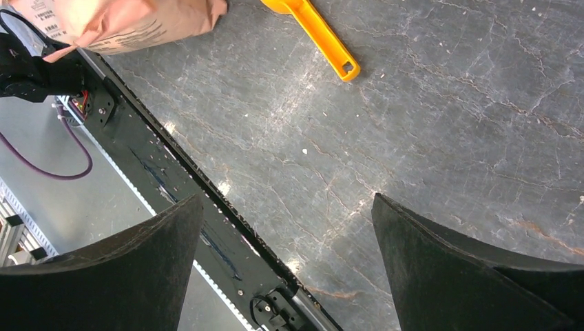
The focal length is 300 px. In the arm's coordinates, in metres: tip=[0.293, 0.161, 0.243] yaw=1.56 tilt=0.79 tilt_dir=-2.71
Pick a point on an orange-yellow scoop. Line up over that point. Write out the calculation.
Orange-yellow scoop: pixel (313, 18)
Where the gripper would land: (364, 146)
Gap right in the picture ≈ -0.061 m
Gap up in the picture ≈ 0.146 m
Picture right, in the arm's axes = (cos(yaw), sin(yaw)) = (cos(1.56), sin(1.56)) = (0.011, 1.000)
Picture up, in the arm's axes = (-sin(yaw), cos(yaw)) = (-1.000, 0.011)
Move = gap right × picture right + gap up × picture up = -0.061 × (0.011, 1.000) + 0.146 × (-1.000, 0.011) = (-0.147, -0.059) m
Target = tip + move = (0.293, 0.161) + (-0.147, -0.059) = (0.146, 0.102) m
Distance to move = √((-0.147)² + (-0.059)²) = 0.158 m
Lined up to begin with (within 0.02 m)? 0.158 ≥ 0.02, so no
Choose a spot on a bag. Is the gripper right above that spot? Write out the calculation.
Bag: pixel (110, 27)
Where the gripper would land: (364, 146)
Gap right in the picture ≈ -0.243 m
Gap up in the picture ≈ 0.131 m
Picture right, in the arm's axes = (cos(yaw), sin(yaw)) = (cos(1.56), sin(1.56)) = (0.011, 1.000)
Picture up, in the arm's axes = (-sin(yaw), cos(yaw)) = (-1.000, 0.011)
Move = gap right × picture right + gap up × picture up = -0.243 × (0.011, 1.000) + 0.131 × (-1.000, 0.011) = (-0.134, -0.242) m
Target = tip + move = (0.293, 0.161) + (-0.134, -0.242) = (0.159, -0.081) m
Distance to move = √((-0.134)² + (-0.242)²) = 0.277 m
Lined up (within 0.02 m)? 0.277 ≥ 0.02, so no
